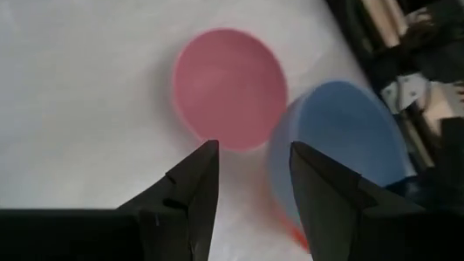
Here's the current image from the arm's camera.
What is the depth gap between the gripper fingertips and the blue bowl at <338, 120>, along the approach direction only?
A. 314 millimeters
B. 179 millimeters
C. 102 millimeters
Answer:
B. 179 millimeters
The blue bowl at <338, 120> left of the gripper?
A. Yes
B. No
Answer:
B. No
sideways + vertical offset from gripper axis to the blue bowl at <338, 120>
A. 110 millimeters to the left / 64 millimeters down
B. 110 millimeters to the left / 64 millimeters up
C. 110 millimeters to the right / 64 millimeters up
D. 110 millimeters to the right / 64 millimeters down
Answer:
D. 110 millimeters to the right / 64 millimeters down
